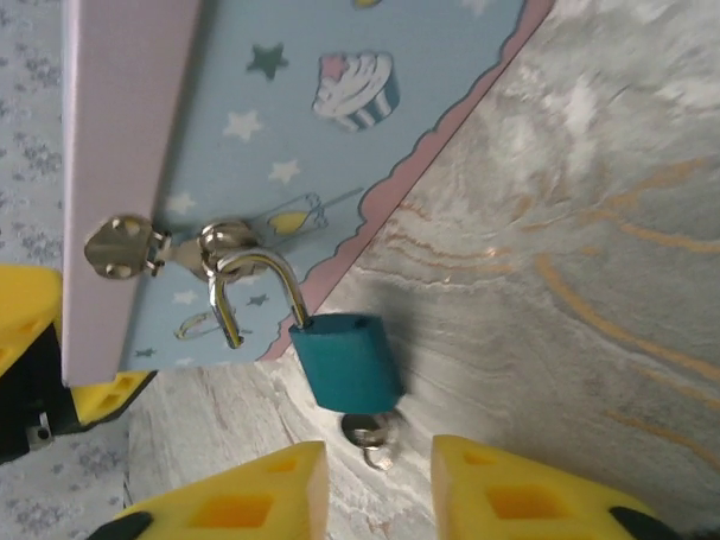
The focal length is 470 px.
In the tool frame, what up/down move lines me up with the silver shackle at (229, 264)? 32 mm up.
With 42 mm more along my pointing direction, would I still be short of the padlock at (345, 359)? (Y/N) N.
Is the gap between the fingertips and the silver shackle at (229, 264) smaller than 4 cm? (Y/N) N.
